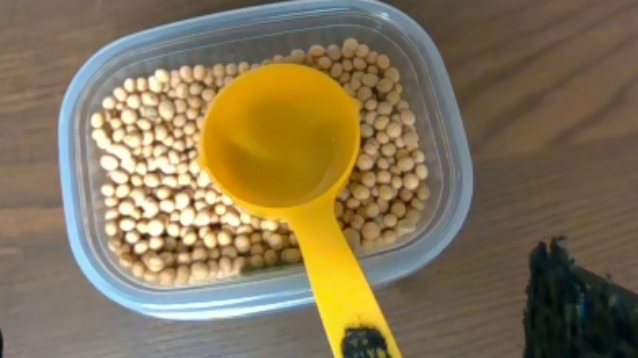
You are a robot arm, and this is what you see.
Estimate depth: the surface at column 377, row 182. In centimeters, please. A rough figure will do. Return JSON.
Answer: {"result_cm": 23}
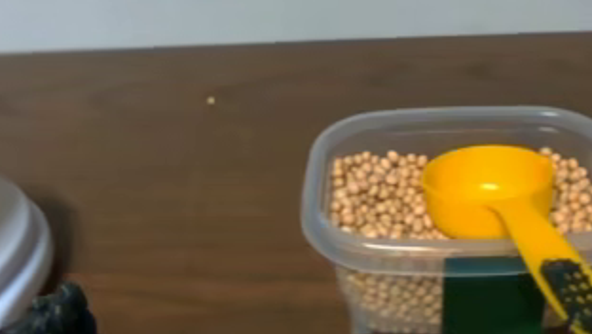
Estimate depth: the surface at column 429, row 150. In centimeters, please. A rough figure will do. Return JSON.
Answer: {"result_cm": 34}
